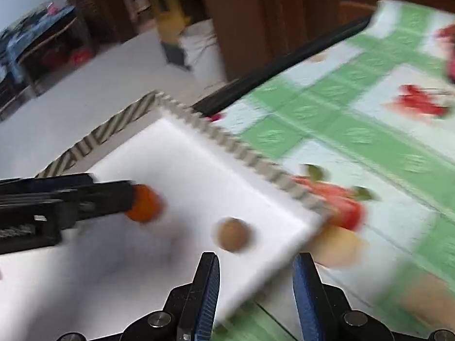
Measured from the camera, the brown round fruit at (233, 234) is 199 millimeters away.
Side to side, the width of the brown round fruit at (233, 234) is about 25 millimeters.
